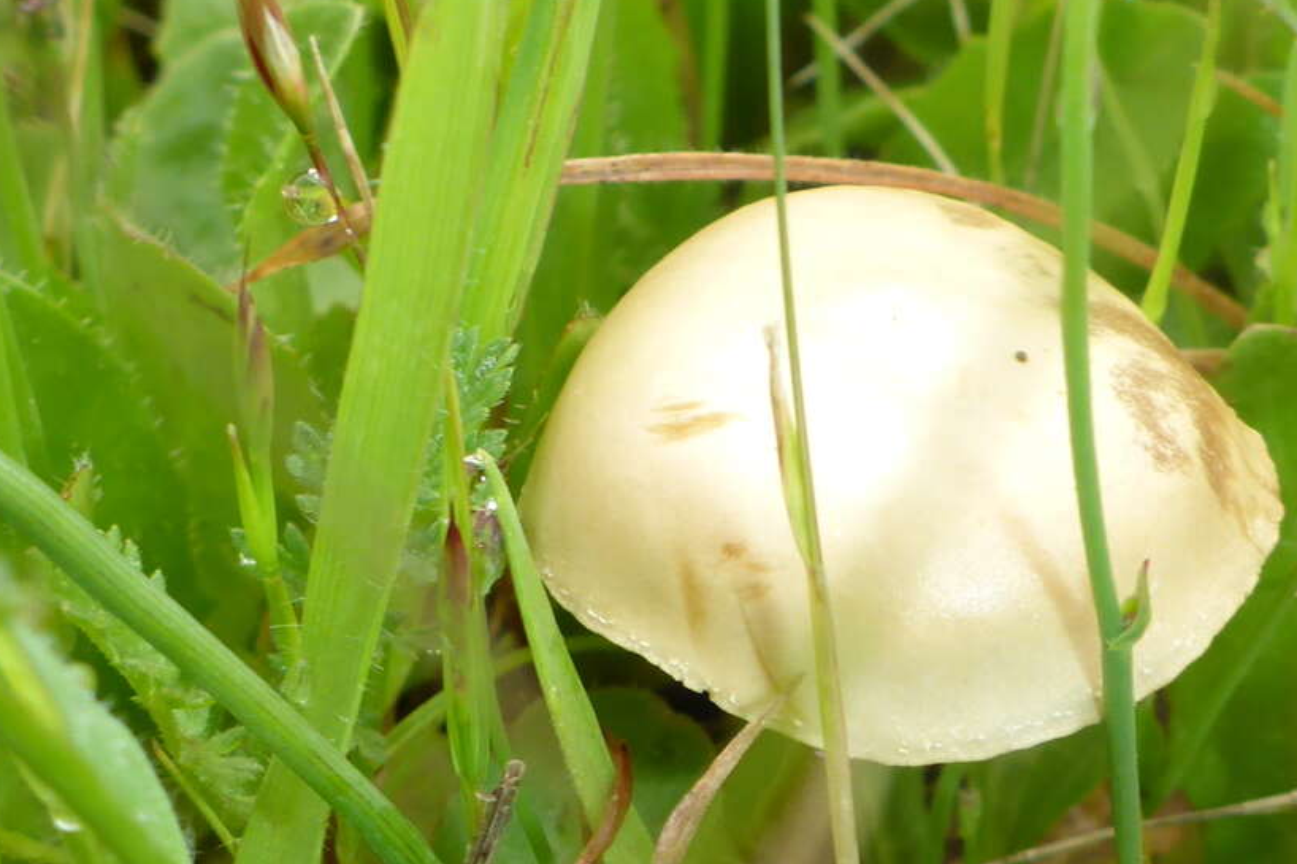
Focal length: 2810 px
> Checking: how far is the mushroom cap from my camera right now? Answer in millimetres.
129mm
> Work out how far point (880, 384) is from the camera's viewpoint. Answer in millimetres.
131mm
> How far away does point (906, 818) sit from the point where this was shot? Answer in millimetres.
147mm
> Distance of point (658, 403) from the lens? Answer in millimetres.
132mm
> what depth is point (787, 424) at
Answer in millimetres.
126mm
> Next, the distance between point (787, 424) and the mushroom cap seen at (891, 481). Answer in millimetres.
6mm
